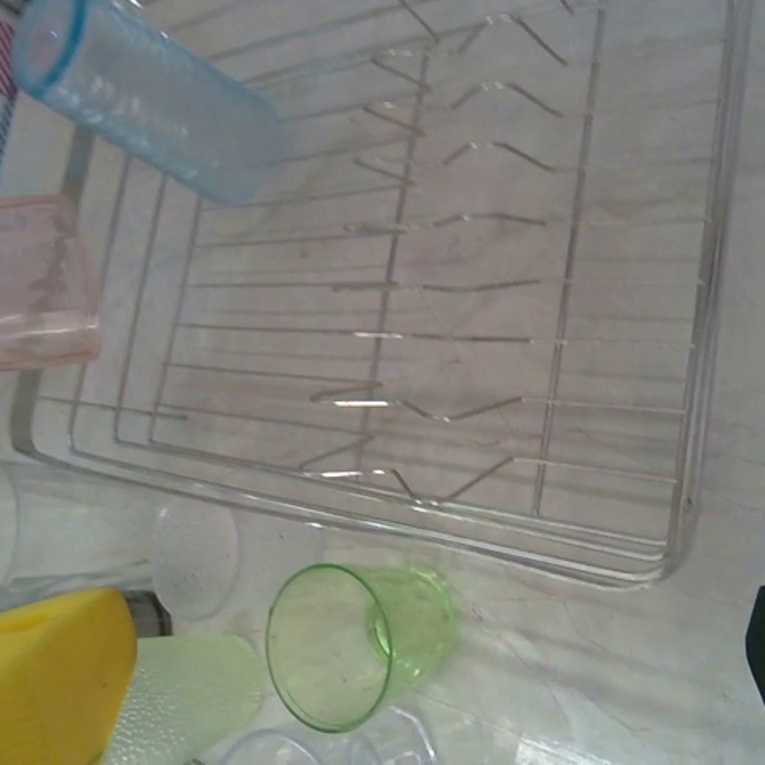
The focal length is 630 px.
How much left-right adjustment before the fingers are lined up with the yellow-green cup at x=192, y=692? Just about 13.6 cm to the left.
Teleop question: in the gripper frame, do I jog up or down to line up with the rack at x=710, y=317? To aim directly at the rack at x=710, y=317, the end effector must shift, in its own frame, down.
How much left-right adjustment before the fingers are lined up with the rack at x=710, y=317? Just about 13.2 cm to the right.
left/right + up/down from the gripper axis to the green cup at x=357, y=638 Move the gripper 4.4 cm to the left and 21.7 cm down.
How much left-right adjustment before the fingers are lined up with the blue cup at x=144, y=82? Just about 17.2 cm to the left.
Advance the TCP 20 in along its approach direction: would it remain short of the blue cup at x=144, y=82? no
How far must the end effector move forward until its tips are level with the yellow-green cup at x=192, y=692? About 16.8 cm.
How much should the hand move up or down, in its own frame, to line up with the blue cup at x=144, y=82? In the tool frame, the vertical correction needed to align with the blue cup at x=144, y=82 is 7.1 cm up.
